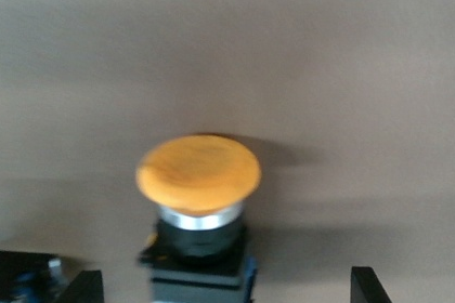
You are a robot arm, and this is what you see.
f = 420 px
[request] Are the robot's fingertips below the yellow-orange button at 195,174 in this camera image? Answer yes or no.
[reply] yes
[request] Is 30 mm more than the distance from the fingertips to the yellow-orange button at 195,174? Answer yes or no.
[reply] no
